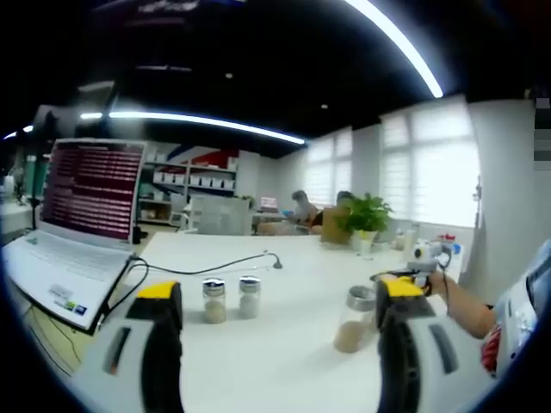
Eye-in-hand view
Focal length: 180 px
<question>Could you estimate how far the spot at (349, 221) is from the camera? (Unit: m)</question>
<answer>1.05 metres.</answer>
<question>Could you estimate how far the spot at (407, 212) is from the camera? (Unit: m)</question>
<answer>2.12 metres.</answer>
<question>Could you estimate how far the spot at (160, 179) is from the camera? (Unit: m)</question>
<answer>4.24 metres.</answer>
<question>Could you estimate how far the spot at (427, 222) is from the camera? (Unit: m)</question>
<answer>1.81 metres.</answer>
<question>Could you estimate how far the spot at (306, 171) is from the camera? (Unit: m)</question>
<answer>4.56 metres.</answer>
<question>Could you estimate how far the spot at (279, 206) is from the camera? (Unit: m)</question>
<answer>5.84 metres.</answer>
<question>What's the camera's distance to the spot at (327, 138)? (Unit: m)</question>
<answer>3.89 metres.</answer>
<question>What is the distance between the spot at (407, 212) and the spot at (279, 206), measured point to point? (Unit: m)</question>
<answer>4.17 metres.</answer>
